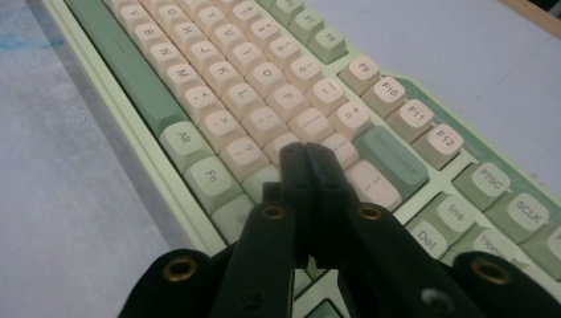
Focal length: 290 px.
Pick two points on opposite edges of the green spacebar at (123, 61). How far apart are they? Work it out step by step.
Physical span ≈ 1.8 cm
Edges: (111, 70), (139, 51)
Span in the image = √((139 − 111)² + (70 − 51)²) = 34 px
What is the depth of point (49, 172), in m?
0.143
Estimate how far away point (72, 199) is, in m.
0.138
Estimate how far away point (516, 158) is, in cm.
19.5
